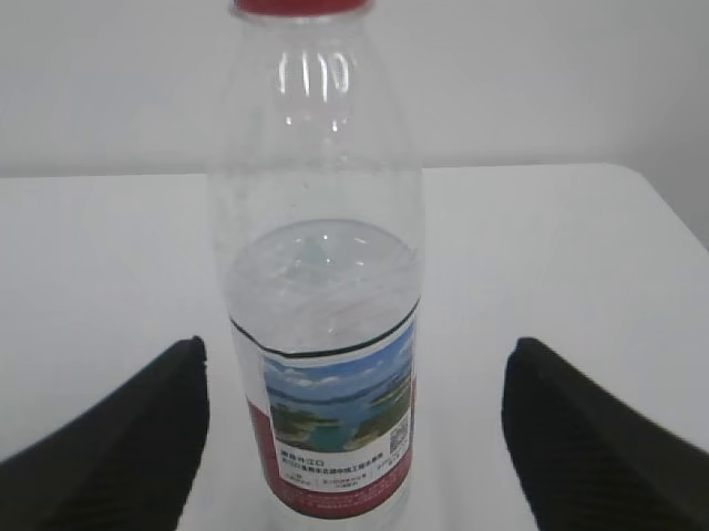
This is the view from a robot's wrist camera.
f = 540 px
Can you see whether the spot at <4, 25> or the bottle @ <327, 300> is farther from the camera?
the spot at <4, 25>
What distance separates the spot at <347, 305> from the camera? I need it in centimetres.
around 14.4 cm
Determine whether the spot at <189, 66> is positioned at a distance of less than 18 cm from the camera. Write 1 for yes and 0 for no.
0
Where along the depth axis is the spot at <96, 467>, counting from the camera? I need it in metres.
around 0.072 m
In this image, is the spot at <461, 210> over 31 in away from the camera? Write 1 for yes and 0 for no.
0
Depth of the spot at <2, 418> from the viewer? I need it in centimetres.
around 27.8 cm
